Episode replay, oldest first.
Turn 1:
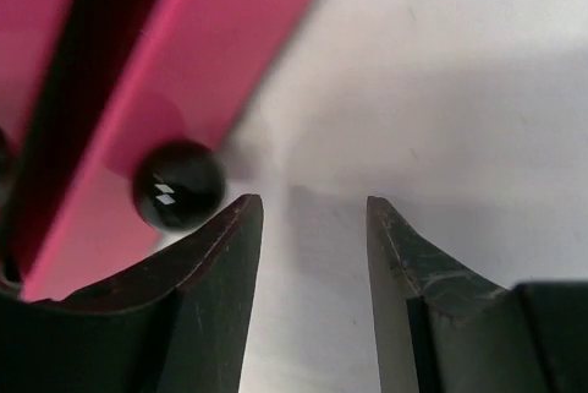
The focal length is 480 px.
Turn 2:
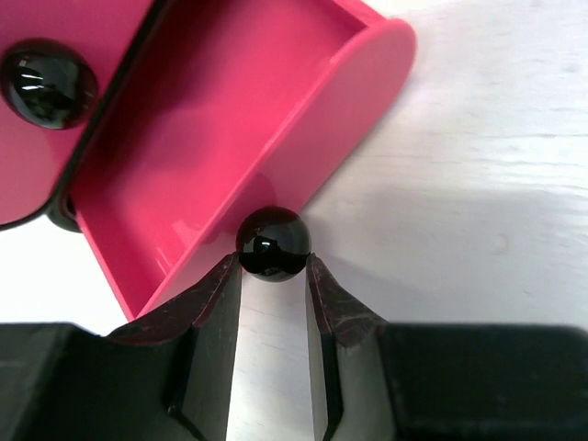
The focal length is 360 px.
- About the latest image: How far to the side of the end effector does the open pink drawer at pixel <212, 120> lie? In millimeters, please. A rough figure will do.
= 37 to the left
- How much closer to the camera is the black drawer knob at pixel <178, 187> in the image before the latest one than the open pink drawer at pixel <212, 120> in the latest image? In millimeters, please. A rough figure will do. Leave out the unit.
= 60
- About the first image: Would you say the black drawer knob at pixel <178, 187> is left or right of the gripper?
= left
